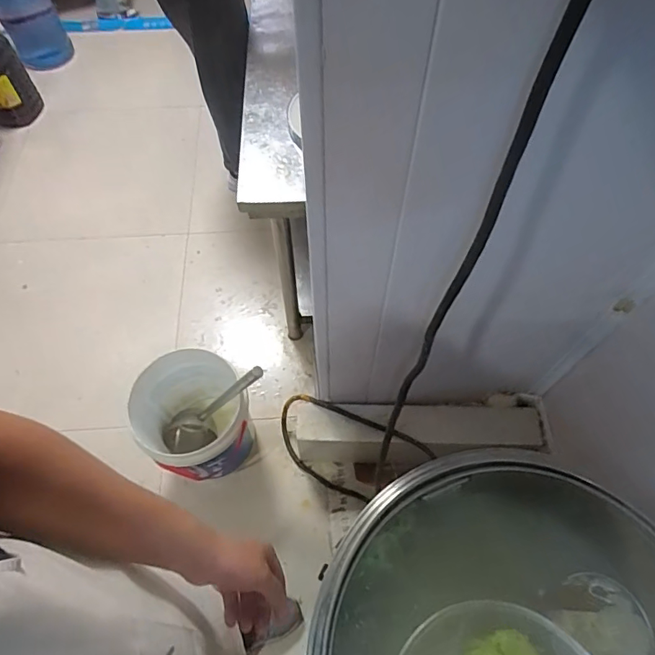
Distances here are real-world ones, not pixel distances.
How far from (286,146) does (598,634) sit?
3.556 ft

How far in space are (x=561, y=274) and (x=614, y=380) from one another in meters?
0.35

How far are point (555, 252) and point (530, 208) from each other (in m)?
0.12

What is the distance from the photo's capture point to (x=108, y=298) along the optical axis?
1.82 m

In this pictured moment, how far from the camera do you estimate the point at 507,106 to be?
523 millimetres

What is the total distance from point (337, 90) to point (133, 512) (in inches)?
19.32

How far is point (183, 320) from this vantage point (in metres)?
1.77

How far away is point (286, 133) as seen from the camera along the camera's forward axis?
3.624 ft

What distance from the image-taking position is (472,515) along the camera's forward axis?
80.8cm

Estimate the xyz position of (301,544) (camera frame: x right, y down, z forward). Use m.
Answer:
(-0.076, 0.628, 1.376)

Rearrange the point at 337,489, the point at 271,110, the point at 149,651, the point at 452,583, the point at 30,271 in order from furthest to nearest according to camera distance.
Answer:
the point at 30,271
the point at 337,489
the point at 271,110
the point at 452,583
the point at 149,651

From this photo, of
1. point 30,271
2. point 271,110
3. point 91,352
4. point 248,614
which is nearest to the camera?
point 248,614

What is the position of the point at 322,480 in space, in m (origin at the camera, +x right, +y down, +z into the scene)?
(-0.014, 0.467, 1.449)

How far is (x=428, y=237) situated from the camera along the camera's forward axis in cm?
73.7

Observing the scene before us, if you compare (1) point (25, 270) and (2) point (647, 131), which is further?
(1) point (25, 270)

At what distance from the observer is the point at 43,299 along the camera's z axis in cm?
181.9

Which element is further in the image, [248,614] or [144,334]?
[144,334]

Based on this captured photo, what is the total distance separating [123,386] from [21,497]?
131.8 cm

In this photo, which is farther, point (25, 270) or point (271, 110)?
point (25, 270)

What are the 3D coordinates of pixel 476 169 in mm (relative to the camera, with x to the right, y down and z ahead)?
(186, -196, 591)

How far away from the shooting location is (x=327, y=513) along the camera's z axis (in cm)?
141.3

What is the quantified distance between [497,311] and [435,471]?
410 millimetres

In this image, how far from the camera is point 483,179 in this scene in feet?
1.97
